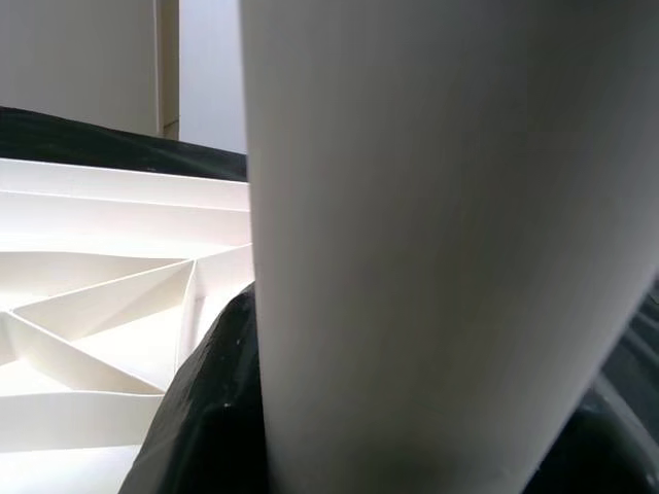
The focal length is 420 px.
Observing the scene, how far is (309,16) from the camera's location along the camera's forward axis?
44 mm

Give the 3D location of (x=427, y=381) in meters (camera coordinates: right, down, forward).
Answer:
(0.013, 0.019, 0.056)

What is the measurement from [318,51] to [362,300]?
0.097 feet

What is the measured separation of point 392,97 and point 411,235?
0.015 metres

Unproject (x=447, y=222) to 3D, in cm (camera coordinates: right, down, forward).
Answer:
(1.3, -0.2, 4.7)

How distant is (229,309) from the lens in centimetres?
7.1

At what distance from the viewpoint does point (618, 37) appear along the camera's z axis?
0.039 metres

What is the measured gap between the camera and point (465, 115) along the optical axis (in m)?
0.042

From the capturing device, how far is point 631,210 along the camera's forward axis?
0.048m

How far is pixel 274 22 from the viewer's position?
4.7 cm

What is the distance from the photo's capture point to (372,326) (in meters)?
0.054

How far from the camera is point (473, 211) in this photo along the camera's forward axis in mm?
46

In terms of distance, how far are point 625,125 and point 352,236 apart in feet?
0.101

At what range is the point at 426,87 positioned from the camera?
4.2 centimetres

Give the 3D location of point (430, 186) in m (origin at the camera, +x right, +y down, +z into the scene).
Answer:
(0.011, -0.006, 0.046)

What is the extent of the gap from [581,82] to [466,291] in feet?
0.082

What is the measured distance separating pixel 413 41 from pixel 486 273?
1.06 inches

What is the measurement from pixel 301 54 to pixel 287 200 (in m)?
0.017
